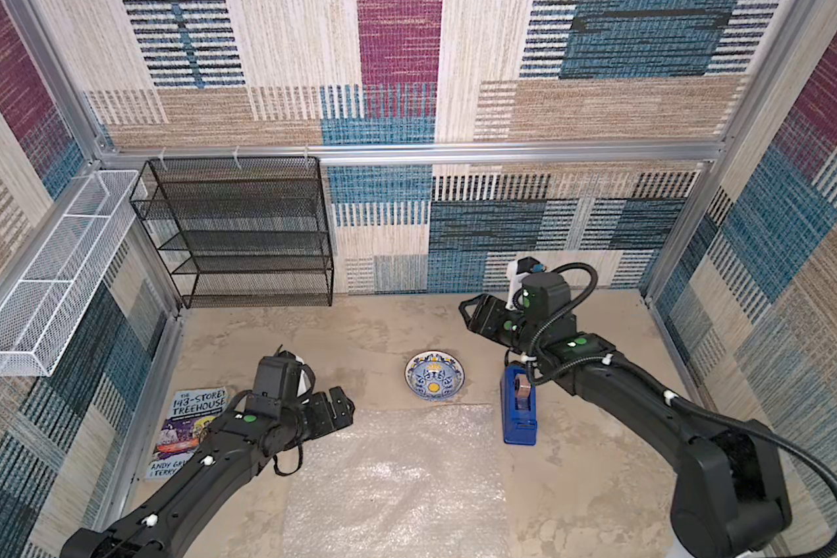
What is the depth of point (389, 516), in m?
0.89
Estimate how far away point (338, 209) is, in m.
1.08
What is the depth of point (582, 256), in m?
1.19
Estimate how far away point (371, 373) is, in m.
1.09
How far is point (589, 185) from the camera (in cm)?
104.9
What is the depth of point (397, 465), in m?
0.94
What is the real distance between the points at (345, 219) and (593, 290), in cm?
59.3
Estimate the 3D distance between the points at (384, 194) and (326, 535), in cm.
68.2
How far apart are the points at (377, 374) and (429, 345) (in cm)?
14.5
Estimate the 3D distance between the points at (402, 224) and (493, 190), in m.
0.21
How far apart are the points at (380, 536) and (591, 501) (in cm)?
39.1
